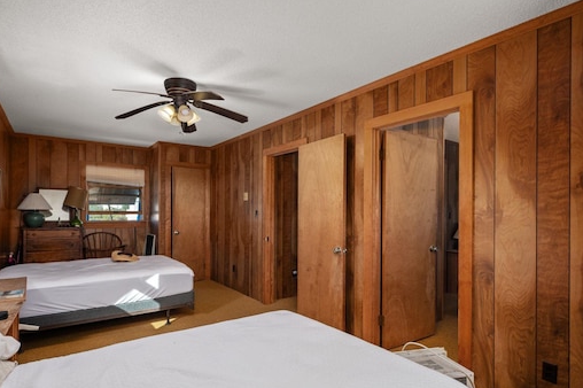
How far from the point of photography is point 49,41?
218cm

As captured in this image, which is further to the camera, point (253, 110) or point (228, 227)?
point (228, 227)

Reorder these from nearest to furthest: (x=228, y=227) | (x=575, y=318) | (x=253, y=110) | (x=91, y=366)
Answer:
(x=91, y=366) < (x=575, y=318) < (x=253, y=110) < (x=228, y=227)

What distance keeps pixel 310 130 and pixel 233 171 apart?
6.26 ft

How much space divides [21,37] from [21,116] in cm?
244

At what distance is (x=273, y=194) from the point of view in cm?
446

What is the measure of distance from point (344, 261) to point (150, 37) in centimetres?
244

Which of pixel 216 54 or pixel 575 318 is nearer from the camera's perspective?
pixel 575 318

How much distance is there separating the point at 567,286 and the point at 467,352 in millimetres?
776

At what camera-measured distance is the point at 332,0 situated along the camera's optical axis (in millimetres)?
1822

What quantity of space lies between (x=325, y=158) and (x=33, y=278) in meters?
3.07

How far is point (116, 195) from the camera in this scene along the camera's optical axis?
5.69 m

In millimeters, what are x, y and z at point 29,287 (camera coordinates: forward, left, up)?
(2855, 2364, -843)

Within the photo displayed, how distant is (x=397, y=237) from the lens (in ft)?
10.2

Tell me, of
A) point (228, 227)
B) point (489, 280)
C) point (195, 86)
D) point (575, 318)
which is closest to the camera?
point (575, 318)

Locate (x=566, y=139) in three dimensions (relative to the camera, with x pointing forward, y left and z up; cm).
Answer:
(193, -156, 31)

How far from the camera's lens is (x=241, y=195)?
5033 millimetres

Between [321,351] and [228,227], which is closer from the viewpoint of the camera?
[321,351]

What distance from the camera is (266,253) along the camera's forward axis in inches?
174

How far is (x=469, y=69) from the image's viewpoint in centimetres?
237

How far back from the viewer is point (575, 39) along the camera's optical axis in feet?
6.30

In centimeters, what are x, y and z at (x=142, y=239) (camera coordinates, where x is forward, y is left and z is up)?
(587, 272, -83)

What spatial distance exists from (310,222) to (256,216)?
1.29m
